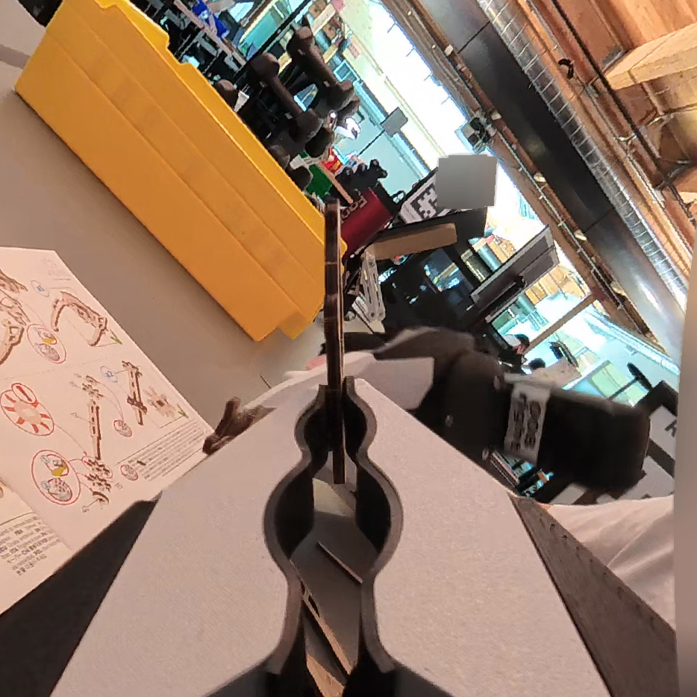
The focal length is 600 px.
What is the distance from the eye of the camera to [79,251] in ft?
1.240

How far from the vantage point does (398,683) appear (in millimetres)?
64

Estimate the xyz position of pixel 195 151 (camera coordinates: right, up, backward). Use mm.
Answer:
(-118, 146, -493)

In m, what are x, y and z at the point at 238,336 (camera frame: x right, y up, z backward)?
(-0.092, 0.005, -0.512)

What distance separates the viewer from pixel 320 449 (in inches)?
4.94

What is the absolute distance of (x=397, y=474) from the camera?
99 mm

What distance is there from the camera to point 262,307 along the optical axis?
0.525m

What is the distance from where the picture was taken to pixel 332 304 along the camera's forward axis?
4.97 inches

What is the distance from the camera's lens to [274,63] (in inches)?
46.23

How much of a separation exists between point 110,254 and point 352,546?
0.832 ft

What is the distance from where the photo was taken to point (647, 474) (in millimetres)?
848

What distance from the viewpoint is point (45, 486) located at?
20.7 cm

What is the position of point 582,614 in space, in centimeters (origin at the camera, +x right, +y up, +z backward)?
(3.0, -3.4, -7.2)
